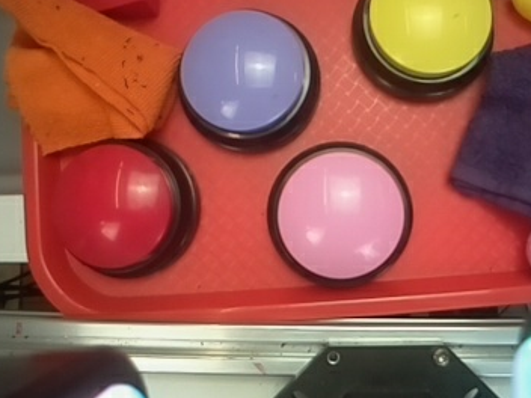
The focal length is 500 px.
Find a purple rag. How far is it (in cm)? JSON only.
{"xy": [507, 163], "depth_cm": 29.1}
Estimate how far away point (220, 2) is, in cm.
31.8
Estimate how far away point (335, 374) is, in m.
0.269
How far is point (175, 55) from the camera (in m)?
0.286
